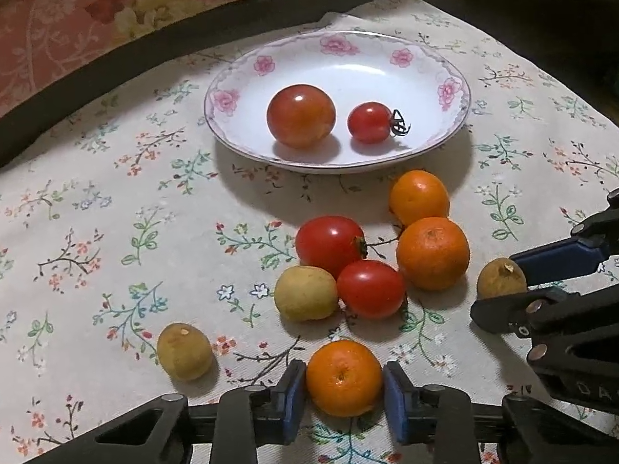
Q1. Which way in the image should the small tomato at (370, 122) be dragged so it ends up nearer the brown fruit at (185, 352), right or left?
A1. left

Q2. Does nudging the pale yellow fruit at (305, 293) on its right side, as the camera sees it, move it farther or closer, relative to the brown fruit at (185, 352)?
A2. closer

